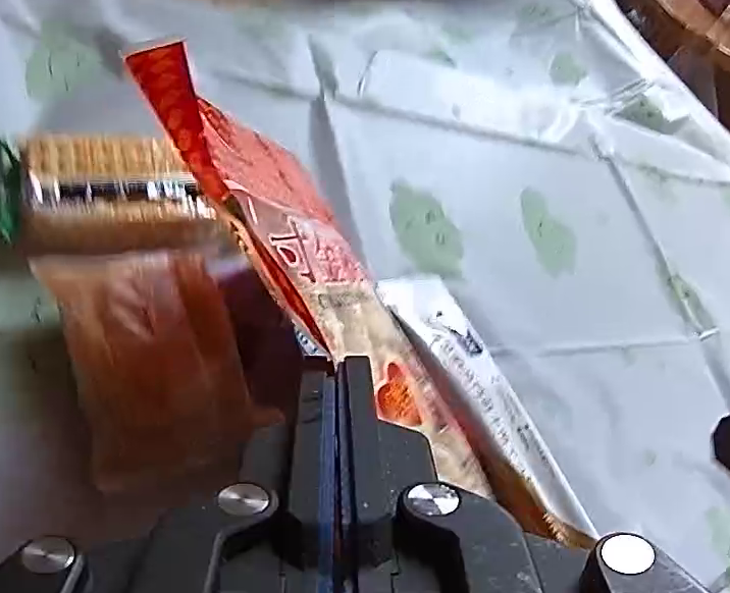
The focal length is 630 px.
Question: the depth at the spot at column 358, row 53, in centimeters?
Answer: 40.8 cm

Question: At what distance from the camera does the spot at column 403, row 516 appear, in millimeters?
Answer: 80 mm

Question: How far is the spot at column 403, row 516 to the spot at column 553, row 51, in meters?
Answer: 0.771 m

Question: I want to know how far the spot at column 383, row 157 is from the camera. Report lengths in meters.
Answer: 0.358 m

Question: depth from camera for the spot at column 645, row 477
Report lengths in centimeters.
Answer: 30.9 cm

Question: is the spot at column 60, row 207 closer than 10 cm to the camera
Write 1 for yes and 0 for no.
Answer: 0

